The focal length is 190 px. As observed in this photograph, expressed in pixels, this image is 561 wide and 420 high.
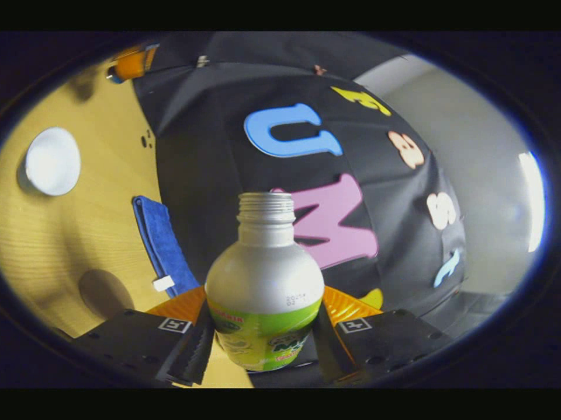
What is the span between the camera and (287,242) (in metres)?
0.089

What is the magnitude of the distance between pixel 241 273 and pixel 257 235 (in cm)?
2.1

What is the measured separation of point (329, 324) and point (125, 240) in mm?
303

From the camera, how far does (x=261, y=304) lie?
0.227 ft

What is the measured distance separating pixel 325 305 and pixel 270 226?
0.062 meters

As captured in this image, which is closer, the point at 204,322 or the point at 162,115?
the point at 204,322

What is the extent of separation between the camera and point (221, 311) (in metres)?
0.075

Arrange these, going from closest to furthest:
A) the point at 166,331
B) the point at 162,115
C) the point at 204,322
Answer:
1. the point at 166,331
2. the point at 204,322
3. the point at 162,115

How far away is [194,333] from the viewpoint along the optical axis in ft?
0.195

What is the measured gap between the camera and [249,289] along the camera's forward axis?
72 millimetres

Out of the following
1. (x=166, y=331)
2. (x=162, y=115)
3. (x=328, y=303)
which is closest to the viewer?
(x=166, y=331)

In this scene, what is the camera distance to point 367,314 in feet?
0.256

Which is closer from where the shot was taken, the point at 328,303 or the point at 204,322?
the point at 204,322

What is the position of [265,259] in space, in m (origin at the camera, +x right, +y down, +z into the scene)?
(-0.007, 0.025, 0.080)

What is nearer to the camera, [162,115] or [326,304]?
[326,304]

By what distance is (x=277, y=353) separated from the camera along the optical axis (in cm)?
8.1

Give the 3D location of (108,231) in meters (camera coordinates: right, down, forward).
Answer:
(-0.233, 0.032, 0.172)

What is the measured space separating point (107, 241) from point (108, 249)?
1.2 centimetres

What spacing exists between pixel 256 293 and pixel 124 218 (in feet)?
0.958

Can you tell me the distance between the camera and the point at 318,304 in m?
0.086

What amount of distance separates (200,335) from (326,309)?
0.222 ft

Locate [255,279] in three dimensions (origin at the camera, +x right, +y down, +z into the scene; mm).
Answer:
(-10, 34, 73)

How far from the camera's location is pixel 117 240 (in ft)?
0.622
